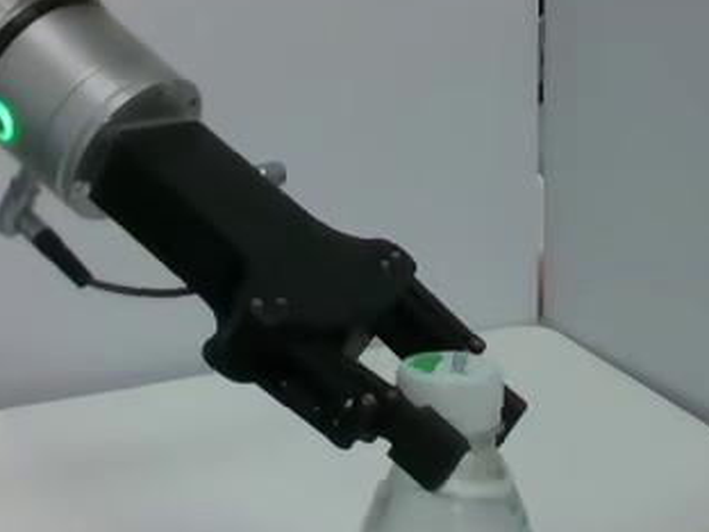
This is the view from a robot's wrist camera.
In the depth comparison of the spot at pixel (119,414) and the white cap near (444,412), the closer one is the white cap near (444,412).
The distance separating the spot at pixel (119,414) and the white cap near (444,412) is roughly 493 millimeters.
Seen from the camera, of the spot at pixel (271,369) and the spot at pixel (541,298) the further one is the spot at pixel (541,298).
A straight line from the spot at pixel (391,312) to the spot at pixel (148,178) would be 92 millimeters long.
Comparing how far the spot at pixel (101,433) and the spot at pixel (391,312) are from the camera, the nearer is the spot at pixel (391,312).
